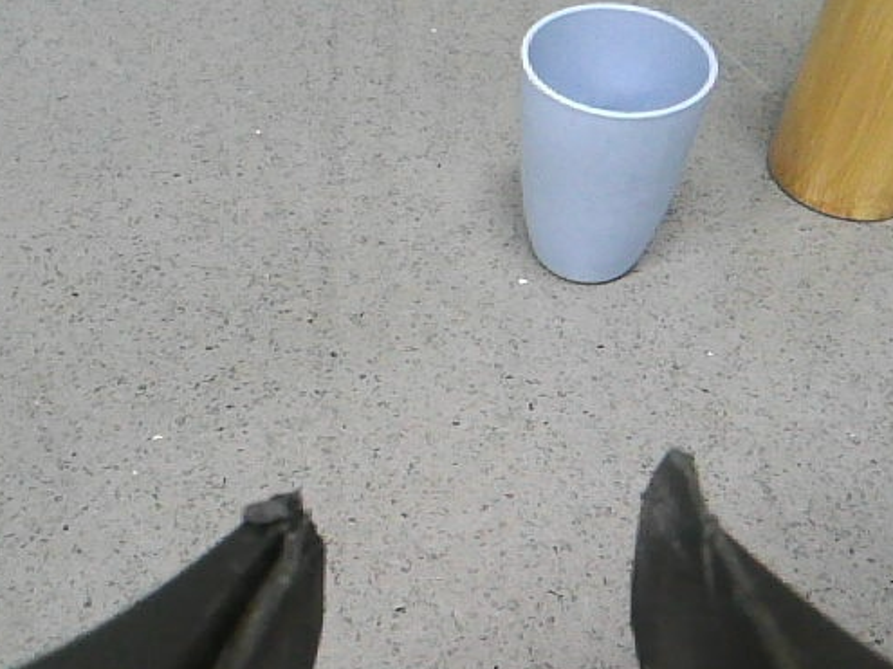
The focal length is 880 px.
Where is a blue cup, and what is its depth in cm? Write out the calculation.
Location: (621, 76)
Edge pixels: (522, 143), (691, 143)
Apparent span = 691 - 522 = 169 px
True span: about 6.9 cm
Depth = focal length * true span / apparent span = 880 * 6.9 / 169 = 35.9 cm
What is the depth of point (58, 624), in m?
0.308
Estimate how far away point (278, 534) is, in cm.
10.1
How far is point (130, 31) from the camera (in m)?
0.536
